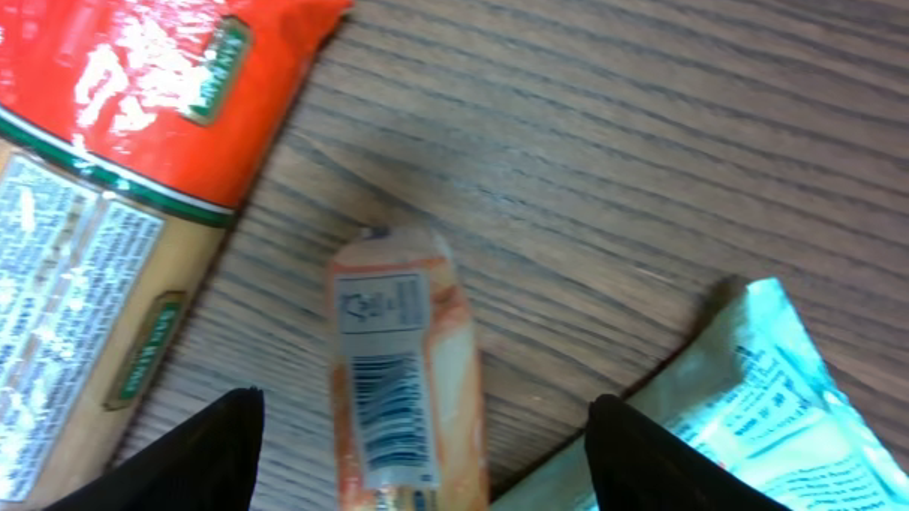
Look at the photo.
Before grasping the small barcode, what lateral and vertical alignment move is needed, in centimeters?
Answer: Left by 0.7 cm, up by 0.7 cm.
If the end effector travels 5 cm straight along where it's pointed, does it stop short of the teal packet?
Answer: No.
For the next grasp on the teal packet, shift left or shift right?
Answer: Right.
